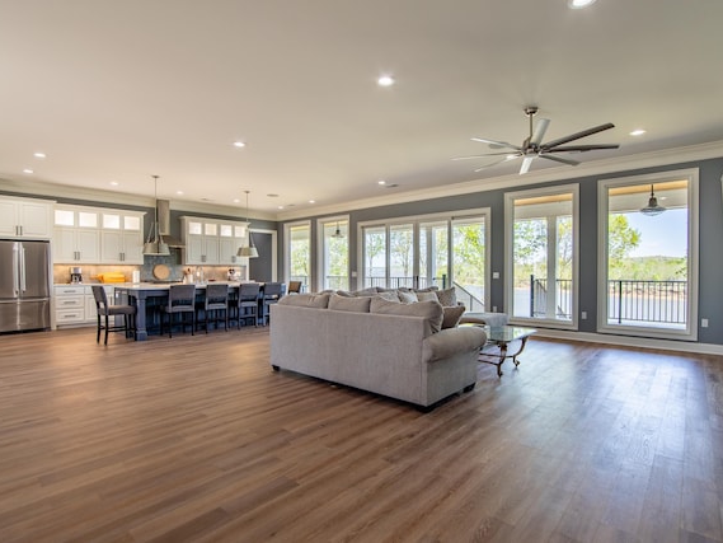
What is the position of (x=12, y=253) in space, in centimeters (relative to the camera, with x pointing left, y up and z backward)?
(636, 33, -750)

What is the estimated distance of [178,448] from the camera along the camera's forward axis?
268 centimetres

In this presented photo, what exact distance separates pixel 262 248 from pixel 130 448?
975 cm

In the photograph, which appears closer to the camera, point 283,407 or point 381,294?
point 283,407

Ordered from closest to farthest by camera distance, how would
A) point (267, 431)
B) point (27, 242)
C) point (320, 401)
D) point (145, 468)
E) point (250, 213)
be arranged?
point (145, 468) < point (267, 431) < point (320, 401) < point (27, 242) < point (250, 213)

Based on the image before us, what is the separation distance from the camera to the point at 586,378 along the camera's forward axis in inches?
163

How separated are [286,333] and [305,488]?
2.49 meters

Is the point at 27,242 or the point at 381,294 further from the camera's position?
the point at 27,242

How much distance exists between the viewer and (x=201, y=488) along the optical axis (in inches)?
85.6

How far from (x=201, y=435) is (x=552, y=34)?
12.5ft

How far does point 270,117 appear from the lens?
441 cm

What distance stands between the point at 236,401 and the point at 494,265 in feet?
17.4

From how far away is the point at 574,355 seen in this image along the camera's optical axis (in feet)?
17.1

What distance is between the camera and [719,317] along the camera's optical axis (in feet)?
16.8

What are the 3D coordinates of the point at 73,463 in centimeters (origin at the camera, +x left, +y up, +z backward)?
(176, -117, -250)

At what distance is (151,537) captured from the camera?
1.79 meters

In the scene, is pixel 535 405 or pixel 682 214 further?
pixel 682 214

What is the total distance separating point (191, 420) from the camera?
125 inches

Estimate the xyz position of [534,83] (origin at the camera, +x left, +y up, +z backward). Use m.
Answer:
(-1.55, 1.69, -3.47)

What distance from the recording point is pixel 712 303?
5169 millimetres

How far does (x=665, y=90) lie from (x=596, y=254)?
301cm

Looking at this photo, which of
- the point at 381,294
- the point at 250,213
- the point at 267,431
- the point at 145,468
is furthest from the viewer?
the point at 250,213

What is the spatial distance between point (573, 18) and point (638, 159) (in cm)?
410
